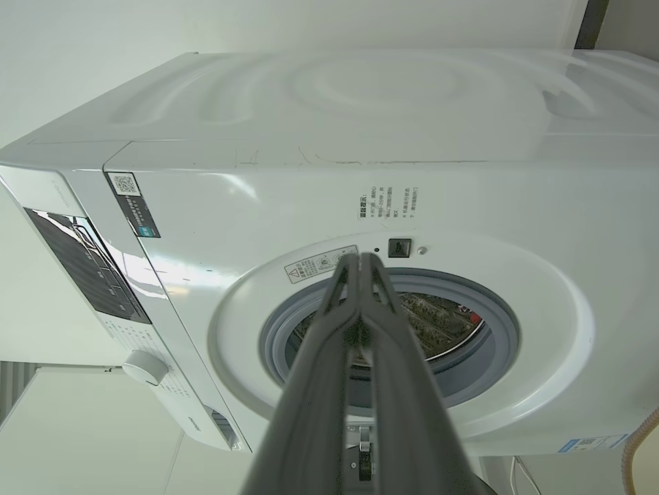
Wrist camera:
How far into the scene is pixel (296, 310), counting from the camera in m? 0.406 meters or so.
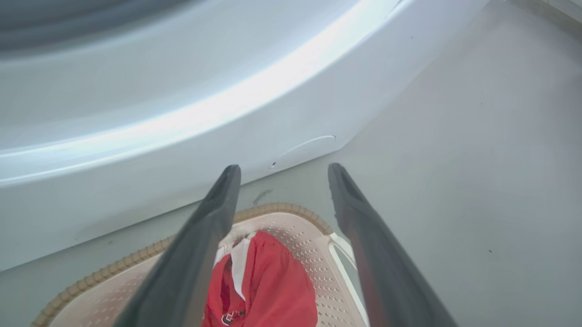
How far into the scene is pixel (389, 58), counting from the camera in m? 0.190 meters or so.
